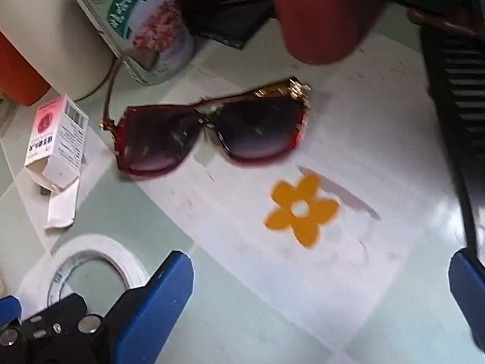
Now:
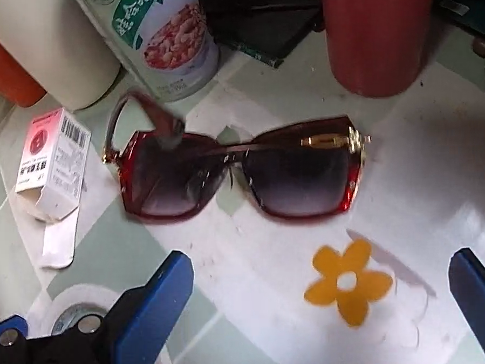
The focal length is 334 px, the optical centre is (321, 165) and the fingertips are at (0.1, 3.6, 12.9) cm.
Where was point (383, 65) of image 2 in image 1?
[325, 37]
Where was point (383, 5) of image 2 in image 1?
out of view
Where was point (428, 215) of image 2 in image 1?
[369, 153]
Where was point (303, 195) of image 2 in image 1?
[261, 141]
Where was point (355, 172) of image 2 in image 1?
[300, 116]
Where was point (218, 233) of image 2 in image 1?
[195, 180]
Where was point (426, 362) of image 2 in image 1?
[375, 278]
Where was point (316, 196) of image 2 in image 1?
[271, 140]
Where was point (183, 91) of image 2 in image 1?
[166, 73]
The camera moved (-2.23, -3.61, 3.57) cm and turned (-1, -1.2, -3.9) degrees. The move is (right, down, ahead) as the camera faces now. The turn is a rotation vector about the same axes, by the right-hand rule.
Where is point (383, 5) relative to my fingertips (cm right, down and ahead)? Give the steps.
In image 1: out of view, so can't triangulate
Depth by eye ≈ 13.4 cm
Right of the camera ≈ 2.8 cm
Down from the camera ≈ -7.1 cm
Offset = (right, down, depth) − fingertips = (2.8, -7.1, 13.4) − (0.1, 3.6, 12.9) = (2.7, -10.7, 0.5) cm
Would the fingertips close on that exact spot? no
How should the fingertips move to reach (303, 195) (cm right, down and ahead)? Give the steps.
In image 1: (261, 141)
Lens distortion: small
With the camera's turn undone = (261, 141) rotated by (1, 1.2, 3.9) degrees = (270, 131)
Disparity in y = 131 − 195 = -64 px
Pixels from centre = 131 − 165 = -34 px
Depth = (focal length × move down − pixels from centre × move ahead) / disparity = (334 × (-3.61) − (-34) × 3.57) / (-64) = (-1205.74 − (-121.38)) / (-64) = -1084.36 / (-64) = 16.9 cm
Right of the camera = (x − centre x) × depth / focal length = (303 − 321) × 16.9 / 334 = -0.9 cm
Down from the camera = (y − centre y) × depth / focal length = (195 − 165) × 16.9 / 334 = 1.5 cm
Offset = (right, down, depth) − fingertips = (-0.9, 1.5, 16.9) − (0.1, 3.6, 12.9) = (-1.0, -2.1, 4.0) cm
Would the fingertips close on that exact spot? no
